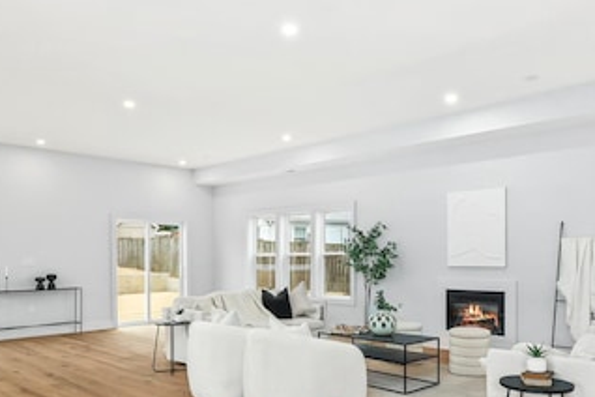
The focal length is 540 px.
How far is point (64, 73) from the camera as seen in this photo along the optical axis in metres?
5.35

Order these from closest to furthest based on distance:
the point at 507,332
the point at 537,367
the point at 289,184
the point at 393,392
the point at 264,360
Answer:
the point at 537,367 < the point at 264,360 < the point at 393,392 < the point at 507,332 < the point at 289,184

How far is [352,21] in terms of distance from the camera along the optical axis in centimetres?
418

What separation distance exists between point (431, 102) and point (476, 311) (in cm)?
278

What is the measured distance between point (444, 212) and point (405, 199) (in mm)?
685

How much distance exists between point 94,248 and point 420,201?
5.59 m

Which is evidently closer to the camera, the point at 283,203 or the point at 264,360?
the point at 264,360

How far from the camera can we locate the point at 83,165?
372 inches

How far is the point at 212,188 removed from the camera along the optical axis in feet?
37.3

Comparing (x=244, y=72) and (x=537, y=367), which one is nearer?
(x=537, y=367)

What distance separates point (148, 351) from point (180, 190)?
4.16 meters

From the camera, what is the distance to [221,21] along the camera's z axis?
4.18m

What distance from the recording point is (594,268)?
5.93 metres

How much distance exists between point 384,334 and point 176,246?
6074 mm

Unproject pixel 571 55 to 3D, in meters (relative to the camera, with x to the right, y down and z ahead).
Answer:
(2.37, -1.22, 4.83)

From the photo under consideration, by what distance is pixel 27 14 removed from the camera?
4.04 metres

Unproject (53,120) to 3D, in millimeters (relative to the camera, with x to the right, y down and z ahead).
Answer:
(-3129, -968, 7128)

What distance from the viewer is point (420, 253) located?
25.3 feet

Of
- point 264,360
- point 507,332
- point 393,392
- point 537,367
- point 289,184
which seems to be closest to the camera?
point 537,367

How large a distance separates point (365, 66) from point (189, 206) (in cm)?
662

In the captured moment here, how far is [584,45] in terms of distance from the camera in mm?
4614

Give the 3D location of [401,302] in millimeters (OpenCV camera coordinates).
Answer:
(1523, 1539, 7855)

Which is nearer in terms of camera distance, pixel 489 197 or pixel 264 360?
pixel 264 360
